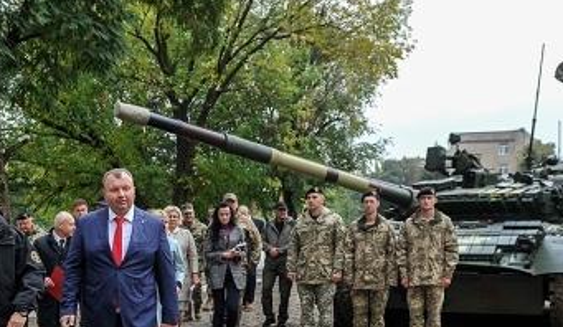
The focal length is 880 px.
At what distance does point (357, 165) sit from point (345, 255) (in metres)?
20.9

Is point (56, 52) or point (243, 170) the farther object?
point (243, 170)

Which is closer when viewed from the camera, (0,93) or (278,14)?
(0,93)

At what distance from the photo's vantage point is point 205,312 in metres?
14.3

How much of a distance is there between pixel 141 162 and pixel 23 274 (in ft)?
54.1

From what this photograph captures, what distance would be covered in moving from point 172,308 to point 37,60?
8.52m

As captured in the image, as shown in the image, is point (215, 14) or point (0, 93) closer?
point (0, 93)

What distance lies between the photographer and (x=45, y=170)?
869 inches

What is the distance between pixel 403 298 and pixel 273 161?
241 centimetres

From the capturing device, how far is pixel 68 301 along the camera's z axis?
526cm

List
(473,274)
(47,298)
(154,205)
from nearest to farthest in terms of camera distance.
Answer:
(47,298)
(473,274)
(154,205)

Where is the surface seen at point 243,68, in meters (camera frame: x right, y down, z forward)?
(-0.97, -2.39, 22.46)

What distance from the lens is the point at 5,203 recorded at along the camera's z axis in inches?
531

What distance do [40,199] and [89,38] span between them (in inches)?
478

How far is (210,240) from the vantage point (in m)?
10.4

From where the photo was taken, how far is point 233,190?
22.3m

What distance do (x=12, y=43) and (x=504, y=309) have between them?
7069mm

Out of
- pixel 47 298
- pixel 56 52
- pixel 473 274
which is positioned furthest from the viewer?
pixel 56 52

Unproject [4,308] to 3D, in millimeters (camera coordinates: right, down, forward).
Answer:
(-1580, 821, 4895)

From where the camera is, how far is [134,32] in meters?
20.6

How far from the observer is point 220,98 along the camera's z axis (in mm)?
23098

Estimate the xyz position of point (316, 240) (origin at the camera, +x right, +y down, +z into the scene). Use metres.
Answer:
(0.37, 0.83, 9.59)

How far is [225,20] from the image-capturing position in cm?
2093
